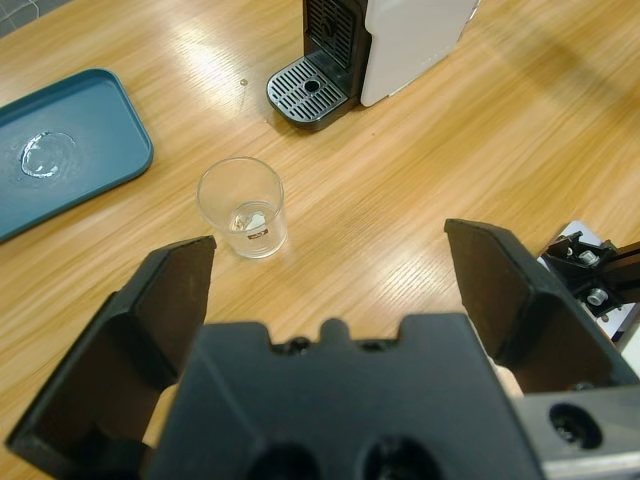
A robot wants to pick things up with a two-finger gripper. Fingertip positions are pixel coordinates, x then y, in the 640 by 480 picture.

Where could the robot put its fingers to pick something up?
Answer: [[197, 220], [290, 186]]

